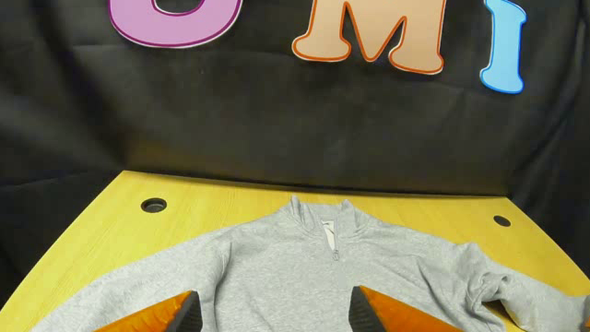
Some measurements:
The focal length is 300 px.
Distance from camera: which is greater, the spot at pixel (372,96) or the grey zip-neck sweatshirt located at (289,310)? Tell me briefly.
Probably the spot at pixel (372,96).
how far apart the grey zip-neck sweatshirt located at (289,310) and the spot at pixel (342,299)
Tell me briefly.
Somewhere around 8.1 centimetres.
Which object, the yellow wooden table located at (104,245) or the spot at pixel (413,147), has more distance to the camera? Answer in a sentence.
I'd go with the spot at pixel (413,147).
What's the z-distance of the spot at pixel (342,299) from the camera? Answer in a sentence.
It's 37.9 centimetres away.
Estimate how far from the lens the spot at pixel (256,73) is. Answer in a sentence.
Its depth is about 51.6 centimetres.
